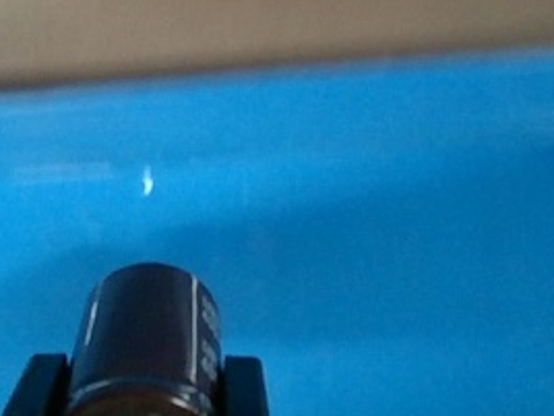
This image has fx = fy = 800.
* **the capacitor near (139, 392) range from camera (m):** 0.133
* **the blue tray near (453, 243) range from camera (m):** 0.201
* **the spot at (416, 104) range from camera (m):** 0.160
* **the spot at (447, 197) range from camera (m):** 0.197
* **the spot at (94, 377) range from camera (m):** 0.137
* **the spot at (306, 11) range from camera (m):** 0.181
